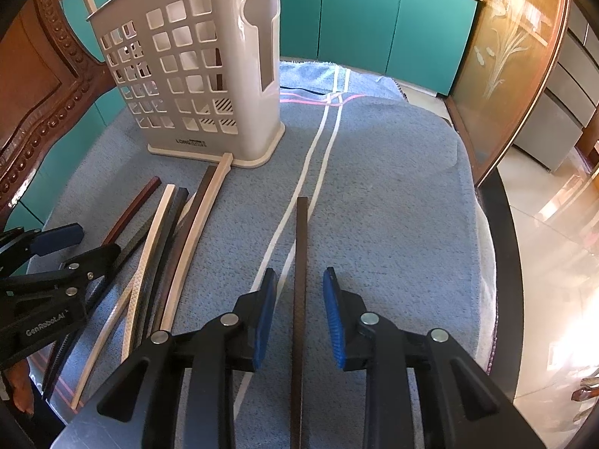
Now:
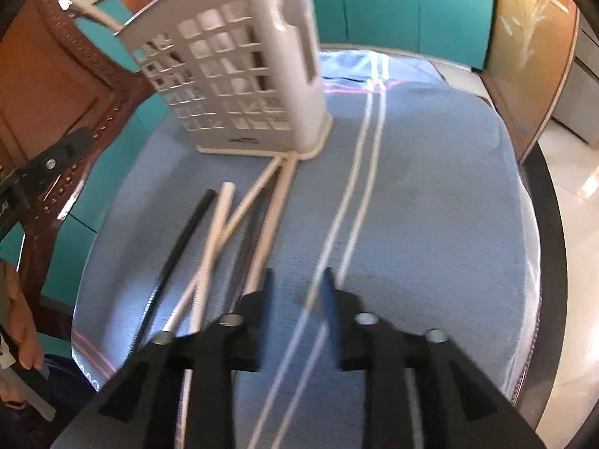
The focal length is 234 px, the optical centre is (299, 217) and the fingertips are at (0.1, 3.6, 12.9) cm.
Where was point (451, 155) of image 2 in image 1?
[404, 171]
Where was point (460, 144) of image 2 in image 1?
[415, 160]
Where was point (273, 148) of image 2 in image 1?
[220, 153]
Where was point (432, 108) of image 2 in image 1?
[390, 124]
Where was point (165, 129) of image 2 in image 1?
[119, 125]
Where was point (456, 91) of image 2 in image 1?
[416, 109]
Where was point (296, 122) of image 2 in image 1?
[246, 127]
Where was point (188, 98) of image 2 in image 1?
[144, 93]
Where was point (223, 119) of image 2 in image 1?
[174, 118]
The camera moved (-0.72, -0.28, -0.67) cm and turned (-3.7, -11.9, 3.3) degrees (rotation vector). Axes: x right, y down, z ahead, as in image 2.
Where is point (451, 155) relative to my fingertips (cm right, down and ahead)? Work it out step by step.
In image 1: (404, 171)
Lens distortion: too large to triangulate
Depth ≈ 14.5 cm
Right of the camera ≈ 11.4 cm
Down from the camera ≈ -4.7 cm
Offset = (right, down, depth) − fingertips = (11.4, -4.7, 14.5) − (0.1, 3.6, 12.9) = (11.3, -8.3, 1.6) cm
Between the fingers? no
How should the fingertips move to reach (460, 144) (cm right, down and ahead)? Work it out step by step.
In image 1: (415, 160)
Lens distortion: too large to triangulate
Depth ≈ 14.5 cm
Right of the camera ≈ 12.6 cm
Down from the camera ≈ -5.8 cm
Offset = (right, down, depth) − fingertips = (12.6, -5.8, 14.5) − (0.1, 3.6, 12.9) = (12.5, -9.4, 1.6) cm
Between the fingers? no
